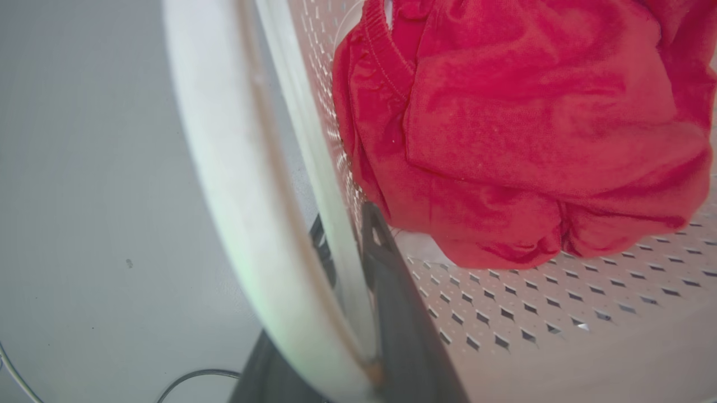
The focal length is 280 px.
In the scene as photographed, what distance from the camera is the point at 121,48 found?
410 mm

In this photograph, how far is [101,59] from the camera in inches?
16.21

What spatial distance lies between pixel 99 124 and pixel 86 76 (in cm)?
8.0

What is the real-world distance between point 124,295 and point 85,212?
5.99 inches

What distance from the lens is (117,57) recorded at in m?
0.411

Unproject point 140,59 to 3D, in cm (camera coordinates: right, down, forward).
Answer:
(-33.3, -20.6, 41.0)

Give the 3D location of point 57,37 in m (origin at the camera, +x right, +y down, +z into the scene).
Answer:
(-0.482, -0.252, 0.409)

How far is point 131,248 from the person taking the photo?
410 mm

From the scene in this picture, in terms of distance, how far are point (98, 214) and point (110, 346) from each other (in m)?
0.201

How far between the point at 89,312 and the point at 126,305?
0.068 meters

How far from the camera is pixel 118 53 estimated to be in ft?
1.347

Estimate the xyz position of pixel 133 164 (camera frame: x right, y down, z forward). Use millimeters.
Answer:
(-344, -43, 414)

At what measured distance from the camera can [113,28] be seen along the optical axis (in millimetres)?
407

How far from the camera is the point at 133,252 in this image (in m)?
0.409

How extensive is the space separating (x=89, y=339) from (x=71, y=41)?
1.528 feet

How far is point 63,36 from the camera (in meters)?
0.409

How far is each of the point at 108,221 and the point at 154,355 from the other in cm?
21.7

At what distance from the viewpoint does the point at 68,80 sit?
16.35 inches
